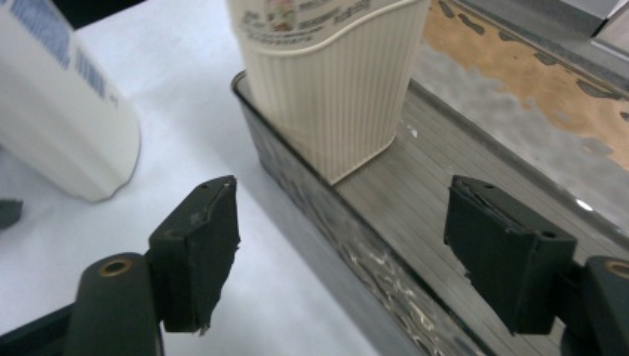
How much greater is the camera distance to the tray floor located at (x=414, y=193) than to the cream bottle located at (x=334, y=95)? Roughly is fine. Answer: Close to 6cm.
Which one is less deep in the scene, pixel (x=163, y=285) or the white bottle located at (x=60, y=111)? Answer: It looks like pixel (x=163, y=285) is nearer.
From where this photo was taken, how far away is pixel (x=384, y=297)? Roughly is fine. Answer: Approximately 17cm.
